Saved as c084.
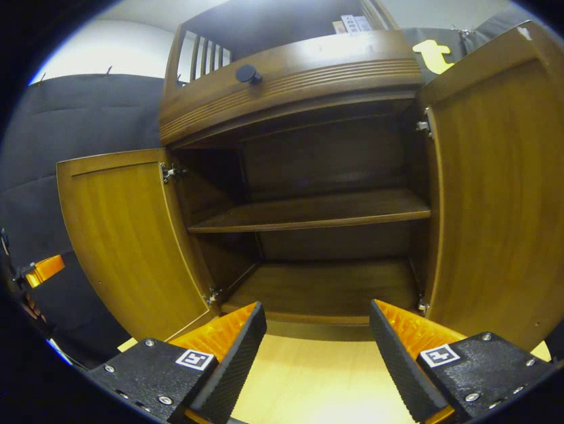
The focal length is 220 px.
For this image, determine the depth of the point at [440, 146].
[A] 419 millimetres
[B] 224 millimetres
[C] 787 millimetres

B

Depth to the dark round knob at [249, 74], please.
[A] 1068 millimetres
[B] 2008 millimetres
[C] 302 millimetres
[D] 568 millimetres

C

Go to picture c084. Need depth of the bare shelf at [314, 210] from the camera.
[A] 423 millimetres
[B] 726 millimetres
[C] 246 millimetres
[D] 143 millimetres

A

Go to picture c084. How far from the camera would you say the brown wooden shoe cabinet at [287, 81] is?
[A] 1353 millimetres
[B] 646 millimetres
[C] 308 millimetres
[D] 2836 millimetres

C

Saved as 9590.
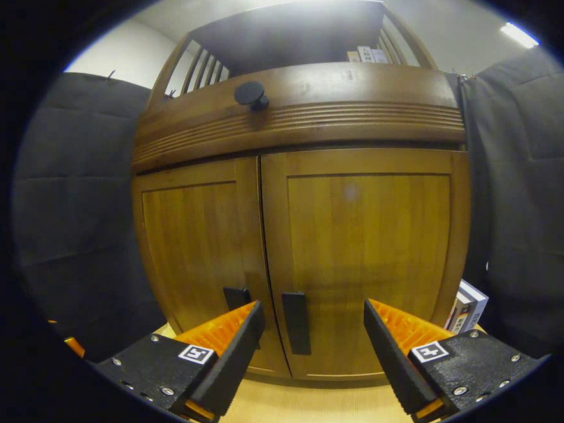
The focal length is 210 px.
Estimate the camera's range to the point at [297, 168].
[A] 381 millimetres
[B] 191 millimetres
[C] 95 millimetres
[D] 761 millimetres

C

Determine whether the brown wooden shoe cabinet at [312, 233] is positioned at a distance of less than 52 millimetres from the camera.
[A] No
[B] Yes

A

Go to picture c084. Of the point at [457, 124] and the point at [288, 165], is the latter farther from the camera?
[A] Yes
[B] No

A

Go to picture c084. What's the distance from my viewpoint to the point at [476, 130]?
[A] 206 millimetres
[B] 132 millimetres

B

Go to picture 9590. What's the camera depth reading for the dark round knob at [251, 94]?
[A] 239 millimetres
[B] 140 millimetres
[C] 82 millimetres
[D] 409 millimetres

C

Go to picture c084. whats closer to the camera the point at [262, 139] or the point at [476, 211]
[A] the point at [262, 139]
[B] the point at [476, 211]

B

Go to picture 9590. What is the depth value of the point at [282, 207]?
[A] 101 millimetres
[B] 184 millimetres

A

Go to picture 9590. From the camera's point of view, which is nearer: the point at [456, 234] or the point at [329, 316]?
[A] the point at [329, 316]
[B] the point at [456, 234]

B

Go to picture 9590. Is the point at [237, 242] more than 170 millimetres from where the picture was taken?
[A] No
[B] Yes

A

